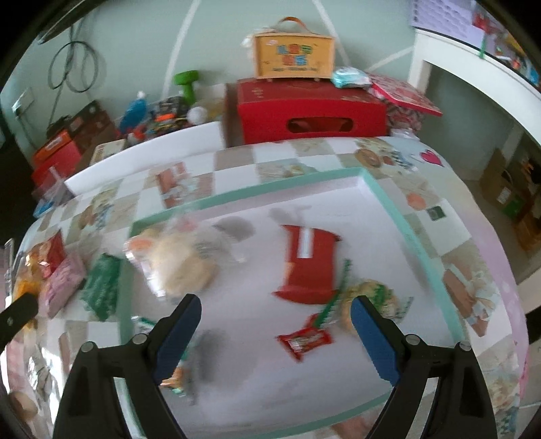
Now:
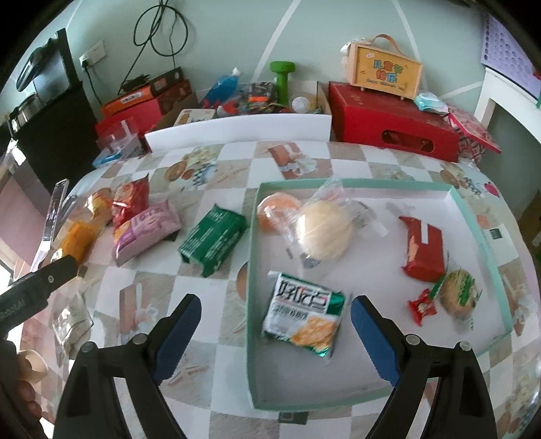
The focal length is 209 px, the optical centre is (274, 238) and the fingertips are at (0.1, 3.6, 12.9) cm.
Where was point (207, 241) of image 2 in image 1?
[96, 290]
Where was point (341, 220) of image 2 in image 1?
[178, 256]
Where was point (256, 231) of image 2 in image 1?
[128, 274]
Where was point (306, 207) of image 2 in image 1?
[159, 244]
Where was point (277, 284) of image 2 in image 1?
[136, 329]
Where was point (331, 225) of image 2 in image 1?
[170, 264]
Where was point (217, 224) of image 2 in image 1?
[103, 272]
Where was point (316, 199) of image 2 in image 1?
[173, 230]
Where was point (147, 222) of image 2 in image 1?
[60, 277]
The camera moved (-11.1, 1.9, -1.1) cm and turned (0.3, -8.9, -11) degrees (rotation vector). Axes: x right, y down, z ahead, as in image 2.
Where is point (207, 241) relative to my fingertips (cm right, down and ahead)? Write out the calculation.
In image 1: (96, 290)
Lens distortion: too large to triangulate
Depth ≈ 20.4 cm
Right of the camera ≈ -6.8 cm
Down from the camera ≈ 0.3 cm
Offset = (right, down, depth) − fingertips = (-6.8, 0.3, 20.4) − (0.1, 3.6, 12.9) = (-6.9, -3.3, 7.5) cm
Would the fingertips close on that exact spot? no
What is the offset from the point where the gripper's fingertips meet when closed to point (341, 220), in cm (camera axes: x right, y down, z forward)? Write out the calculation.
In image 1: (178, 256)
Lens distortion: small
With the camera's turn undone = (178, 256) rotated by (-0.3, 8.9, 11) degrees = (213, 241)
Shift in x = 213 − 341 = -128 px
Pixels from centre = 213 − 274 = -61 px
Depth = (focal length × move right − pixels from centre × move ahead) / shift = (209 × (-11.1) − (-61) × (-1.1)) / (-128) = (-2319.9 − 67.1) / (-128) = -2387 / (-128) = 18.6 cm
Right of the camera ≈ 6.3 cm
Down from the camera ≈ -1.7 cm
Offset = (right, down, depth) − fingertips = (6.3, -1.7, 18.6) − (0.1, 3.6, 12.9) = (6.2, -5.3, 5.7) cm
Would the fingertips close on that exact spot? no
